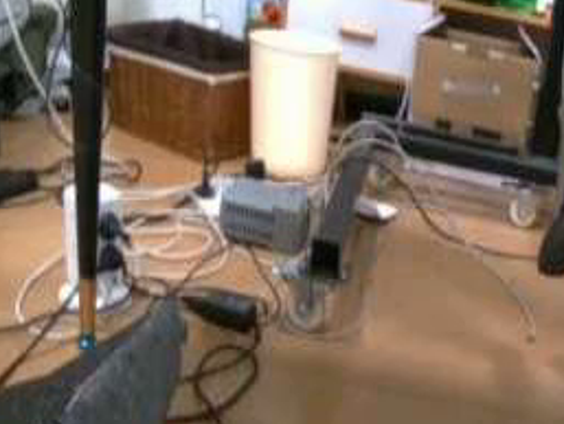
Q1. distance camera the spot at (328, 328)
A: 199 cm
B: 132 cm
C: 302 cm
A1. B

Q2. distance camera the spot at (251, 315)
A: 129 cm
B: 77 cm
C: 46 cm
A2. A

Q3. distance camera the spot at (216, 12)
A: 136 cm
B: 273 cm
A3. B

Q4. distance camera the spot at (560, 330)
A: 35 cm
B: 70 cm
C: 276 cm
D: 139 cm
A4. D

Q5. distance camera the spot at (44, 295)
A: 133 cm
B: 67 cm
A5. A

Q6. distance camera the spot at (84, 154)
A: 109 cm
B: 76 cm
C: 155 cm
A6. A

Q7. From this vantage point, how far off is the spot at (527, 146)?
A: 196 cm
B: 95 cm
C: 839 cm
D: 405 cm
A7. A

